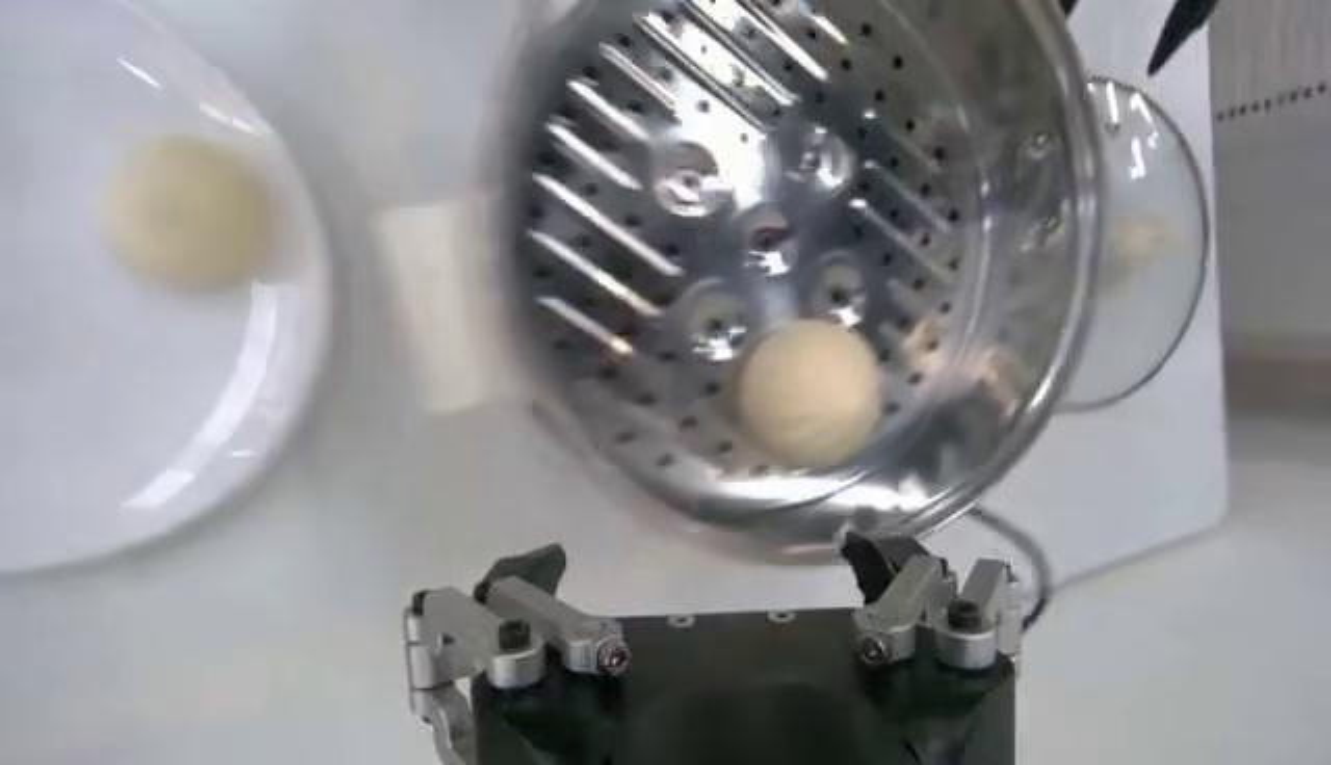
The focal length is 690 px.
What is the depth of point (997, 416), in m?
0.35
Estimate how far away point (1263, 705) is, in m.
0.46
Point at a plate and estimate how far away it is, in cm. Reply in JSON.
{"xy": [125, 468], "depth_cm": 39.9}
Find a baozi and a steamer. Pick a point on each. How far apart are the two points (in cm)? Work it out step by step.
Baozi: pixel (810, 389), depth: about 33.3 cm
Steamer: pixel (1018, 314), depth: about 37.6 cm
Difference across the image: about 13.1 cm
Depth difference = 37.6 - 33.3 = 4.3 cm
Distance = sqrt(difference across the image^2 + depth difference^2) = sqrt(13.1^2 + 4.3^2) = 13.8 cm
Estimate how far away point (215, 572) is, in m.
0.43
